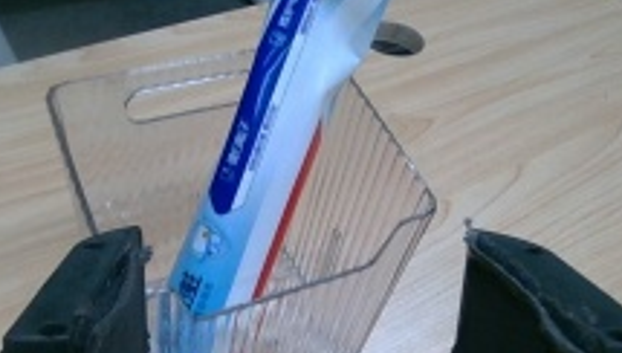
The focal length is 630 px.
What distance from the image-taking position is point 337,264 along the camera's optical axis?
0.278 metres

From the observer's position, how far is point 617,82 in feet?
1.632

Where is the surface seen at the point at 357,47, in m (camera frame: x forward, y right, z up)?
(0.236, 0.016, 0.046)

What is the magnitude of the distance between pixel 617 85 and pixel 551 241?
191mm

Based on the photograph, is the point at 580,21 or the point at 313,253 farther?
the point at 580,21

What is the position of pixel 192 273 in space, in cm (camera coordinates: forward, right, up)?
(22.1, -4.3, -3.5)

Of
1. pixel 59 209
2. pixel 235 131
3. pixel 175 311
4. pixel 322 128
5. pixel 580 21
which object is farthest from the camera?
pixel 580 21

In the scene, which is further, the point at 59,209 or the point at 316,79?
the point at 59,209

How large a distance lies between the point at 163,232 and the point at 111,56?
0.552ft

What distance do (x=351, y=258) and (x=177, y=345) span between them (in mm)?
96

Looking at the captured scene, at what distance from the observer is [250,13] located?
0.497 m

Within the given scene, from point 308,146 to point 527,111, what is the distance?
0.271 meters

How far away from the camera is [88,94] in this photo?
218mm

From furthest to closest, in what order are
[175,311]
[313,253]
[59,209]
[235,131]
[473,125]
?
[473,125], [59,209], [313,253], [235,131], [175,311]

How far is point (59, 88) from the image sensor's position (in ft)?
0.692

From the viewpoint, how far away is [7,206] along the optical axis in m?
0.317

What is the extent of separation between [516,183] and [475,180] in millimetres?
25

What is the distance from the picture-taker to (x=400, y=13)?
528 millimetres

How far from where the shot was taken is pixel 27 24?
1.586 metres

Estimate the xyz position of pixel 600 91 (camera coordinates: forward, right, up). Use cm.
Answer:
(48.5, 20.6, 6.0)

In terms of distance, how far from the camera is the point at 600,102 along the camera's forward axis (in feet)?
1.556

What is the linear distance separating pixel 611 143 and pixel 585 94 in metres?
0.055

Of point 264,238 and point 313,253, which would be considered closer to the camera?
point 264,238
